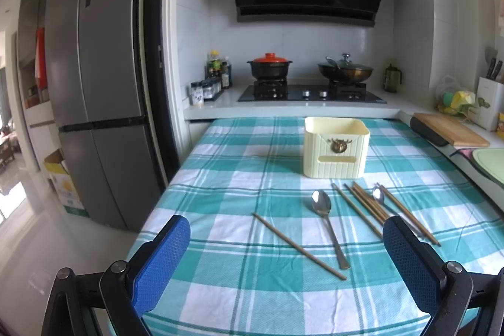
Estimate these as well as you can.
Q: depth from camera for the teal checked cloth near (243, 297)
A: roughly 29 centimeters
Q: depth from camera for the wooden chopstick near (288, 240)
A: roughly 40 centimeters
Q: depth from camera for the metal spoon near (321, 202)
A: roughly 48 centimeters
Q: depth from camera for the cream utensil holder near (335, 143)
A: roughly 54 centimeters
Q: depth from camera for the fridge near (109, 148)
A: roughly 99 centimeters
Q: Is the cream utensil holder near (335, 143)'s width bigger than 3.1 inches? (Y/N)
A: Y
